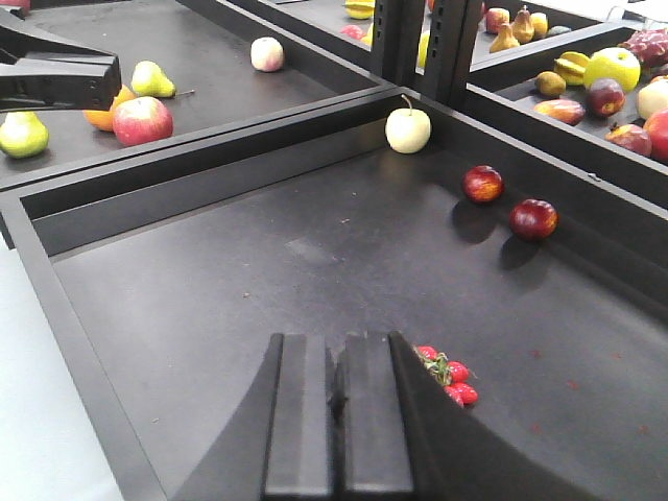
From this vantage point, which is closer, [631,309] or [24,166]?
[631,309]

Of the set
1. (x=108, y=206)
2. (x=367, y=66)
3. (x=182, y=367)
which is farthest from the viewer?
(x=367, y=66)

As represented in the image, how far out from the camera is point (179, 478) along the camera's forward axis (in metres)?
0.457

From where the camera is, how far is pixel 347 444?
8.4 cm

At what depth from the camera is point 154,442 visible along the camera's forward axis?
1.587 ft

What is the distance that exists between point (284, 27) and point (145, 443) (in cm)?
123.8

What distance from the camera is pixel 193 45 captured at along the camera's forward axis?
4.547ft

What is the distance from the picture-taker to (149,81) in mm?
1056

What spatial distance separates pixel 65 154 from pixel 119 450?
654 mm

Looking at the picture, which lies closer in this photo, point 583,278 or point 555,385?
point 555,385

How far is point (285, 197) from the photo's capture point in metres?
0.819

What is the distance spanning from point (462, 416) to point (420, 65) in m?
1.217

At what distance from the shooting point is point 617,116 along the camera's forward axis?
110.3 centimetres

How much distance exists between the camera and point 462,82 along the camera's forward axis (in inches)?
39.63

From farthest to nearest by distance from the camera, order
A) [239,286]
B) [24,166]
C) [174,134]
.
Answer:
[174,134]
[24,166]
[239,286]

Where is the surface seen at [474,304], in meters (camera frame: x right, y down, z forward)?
(0.178, 0.087, 0.650)

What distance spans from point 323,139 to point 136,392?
0.525 m

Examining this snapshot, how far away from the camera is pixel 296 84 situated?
1.209m

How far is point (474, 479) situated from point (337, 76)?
1.145 metres

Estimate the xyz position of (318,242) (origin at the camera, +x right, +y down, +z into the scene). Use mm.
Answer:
(-21, 11, 733)

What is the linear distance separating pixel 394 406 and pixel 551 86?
3.997ft

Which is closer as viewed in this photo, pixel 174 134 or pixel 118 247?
pixel 118 247

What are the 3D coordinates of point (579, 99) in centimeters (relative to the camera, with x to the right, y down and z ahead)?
(55.6, -30.7, 117.0)
